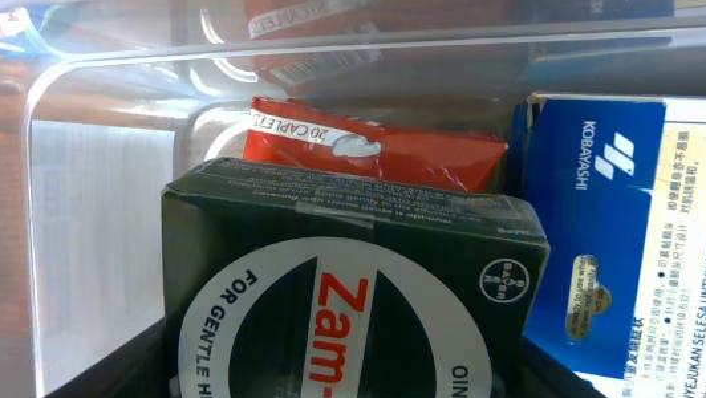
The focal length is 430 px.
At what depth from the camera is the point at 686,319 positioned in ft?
0.351

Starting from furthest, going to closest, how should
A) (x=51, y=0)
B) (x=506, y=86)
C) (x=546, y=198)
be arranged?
(x=506, y=86)
(x=546, y=198)
(x=51, y=0)

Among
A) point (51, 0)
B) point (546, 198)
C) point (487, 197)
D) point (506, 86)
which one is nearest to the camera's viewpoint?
point (51, 0)

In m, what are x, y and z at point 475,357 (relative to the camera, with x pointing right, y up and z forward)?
(0.020, -0.026, 0.073)

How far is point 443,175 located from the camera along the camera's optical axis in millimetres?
107

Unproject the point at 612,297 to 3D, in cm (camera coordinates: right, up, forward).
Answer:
(6.4, -2.5, 10.9)

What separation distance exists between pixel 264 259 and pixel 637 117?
93mm

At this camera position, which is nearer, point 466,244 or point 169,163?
point 466,244

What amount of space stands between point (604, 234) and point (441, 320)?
0.061 m

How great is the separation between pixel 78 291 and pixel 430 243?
0.102m

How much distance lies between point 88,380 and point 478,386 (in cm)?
6.2

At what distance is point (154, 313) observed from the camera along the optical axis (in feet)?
0.486

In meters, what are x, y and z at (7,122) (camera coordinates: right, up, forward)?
(-0.155, 0.034, 0.184)

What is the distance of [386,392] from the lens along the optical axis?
75 mm

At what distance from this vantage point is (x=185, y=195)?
6.9cm

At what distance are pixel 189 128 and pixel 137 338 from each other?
0.098m

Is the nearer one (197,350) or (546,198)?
(197,350)

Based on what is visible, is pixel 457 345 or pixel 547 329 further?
pixel 547 329

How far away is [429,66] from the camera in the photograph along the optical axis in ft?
0.462

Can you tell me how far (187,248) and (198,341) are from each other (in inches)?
0.68

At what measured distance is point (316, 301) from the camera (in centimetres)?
7.2

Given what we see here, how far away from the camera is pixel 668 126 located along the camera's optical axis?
4.06 inches

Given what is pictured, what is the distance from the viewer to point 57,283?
10.9 centimetres
